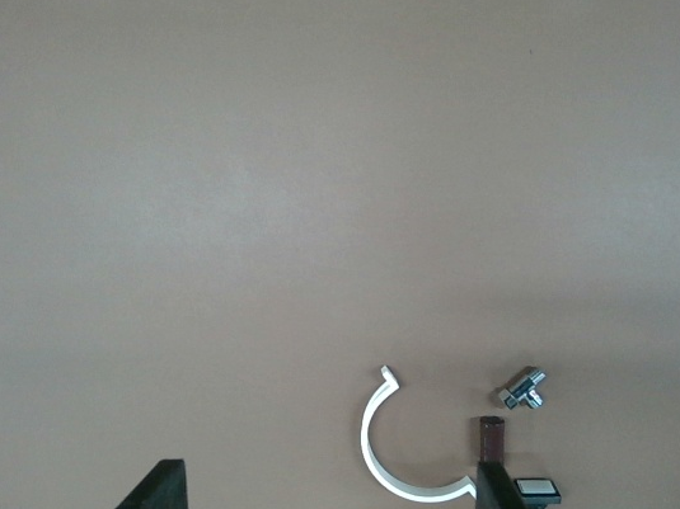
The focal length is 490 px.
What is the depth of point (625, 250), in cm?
57.9
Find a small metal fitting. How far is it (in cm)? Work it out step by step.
Pixel: (517, 392)
Endpoints: (507, 406), (545, 376)
Apparent size = sqrt((545 - 507)^2 + (406 - 376)^2) = 48 px
Real size: about 5.7 cm
Distance = focal length * real size / apparent size = 490 * 5.7 / 48 = 58.2 cm
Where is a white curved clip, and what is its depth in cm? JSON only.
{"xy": [416, 494], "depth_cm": 60.7}
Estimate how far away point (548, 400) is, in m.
0.603
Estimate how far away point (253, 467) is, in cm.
63.1
